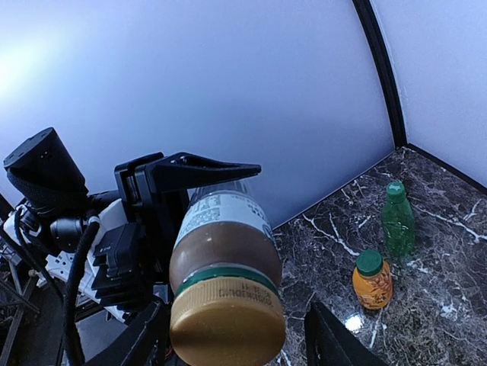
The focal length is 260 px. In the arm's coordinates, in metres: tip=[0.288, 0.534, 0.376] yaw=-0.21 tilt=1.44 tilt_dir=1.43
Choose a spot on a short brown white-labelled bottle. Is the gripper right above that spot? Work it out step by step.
Short brown white-labelled bottle: at (224, 229)
Going straight down, the gripper lands at: (237, 316)
Gap right in the picture: about 0.006 m (measured in the arm's xy plane; from this camera angle, the point appears left of the landing spot)
Gap up in the picture: about 0.027 m
Picture right, in the arm's axes = (cos(yaw), sin(yaw)) = (cos(-0.21), sin(-0.21)) = (0.978, -0.208)
Picture up, in the arm's axes = (-sin(yaw), cos(yaw)) = (0.208, 0.978)
Move = gap right * picture right + gap up * picture up = 0.006 * (0.978, -0.208) + 0.027 * (0.208, 0.978) = (0.011, 0.025) m
Goal = tip + move = (0.288, 0.534) + (0.011, 0.025) = (0.299, 0.559) m
Distance to move = sqrt(0.011^2 + 0.025^2) = 0.027 m
Lined up (within 0.02 m)? 0.027 >= 0.02, so no
